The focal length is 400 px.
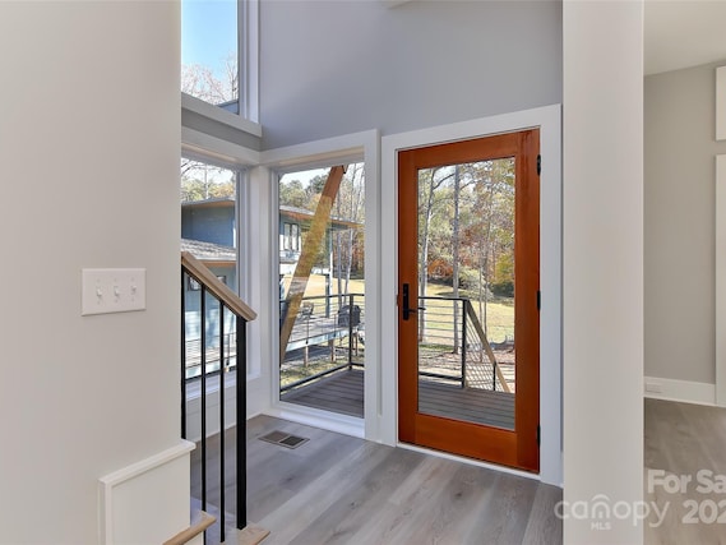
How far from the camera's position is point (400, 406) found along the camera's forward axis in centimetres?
276

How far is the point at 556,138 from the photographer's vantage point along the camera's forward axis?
7.22 ft

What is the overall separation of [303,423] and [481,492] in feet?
4.94

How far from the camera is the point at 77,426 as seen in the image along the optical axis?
113cm

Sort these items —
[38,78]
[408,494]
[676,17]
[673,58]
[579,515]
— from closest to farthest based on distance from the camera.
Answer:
[38,78], [579,515], [408,494], [676,17], [673,58]

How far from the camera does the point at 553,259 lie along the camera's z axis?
2.22 metres

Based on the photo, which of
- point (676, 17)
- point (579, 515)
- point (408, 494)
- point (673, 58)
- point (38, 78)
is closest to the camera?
point (38, 78)

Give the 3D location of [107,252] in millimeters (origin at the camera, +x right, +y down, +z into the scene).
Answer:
(-755, -61, 1190)

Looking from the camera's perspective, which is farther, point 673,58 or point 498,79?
point 673,58

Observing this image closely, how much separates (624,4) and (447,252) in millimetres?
1597

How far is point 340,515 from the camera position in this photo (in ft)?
6.55

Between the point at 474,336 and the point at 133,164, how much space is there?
2113 millimetres

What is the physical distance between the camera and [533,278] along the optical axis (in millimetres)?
2322

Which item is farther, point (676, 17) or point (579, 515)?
point (676, 17)

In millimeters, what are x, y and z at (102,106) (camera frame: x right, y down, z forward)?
(-761, -486, 1176)

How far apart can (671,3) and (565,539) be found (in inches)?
135

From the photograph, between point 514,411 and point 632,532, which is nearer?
point 632,532

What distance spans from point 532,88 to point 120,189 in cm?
219

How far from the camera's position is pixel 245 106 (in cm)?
343

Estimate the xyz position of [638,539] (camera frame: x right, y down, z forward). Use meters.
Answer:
(0.86, 0.83, 1.22)

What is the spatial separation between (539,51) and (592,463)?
2.16 m

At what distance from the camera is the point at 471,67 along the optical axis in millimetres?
2479

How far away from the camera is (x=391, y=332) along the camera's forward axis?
2746 millimetres
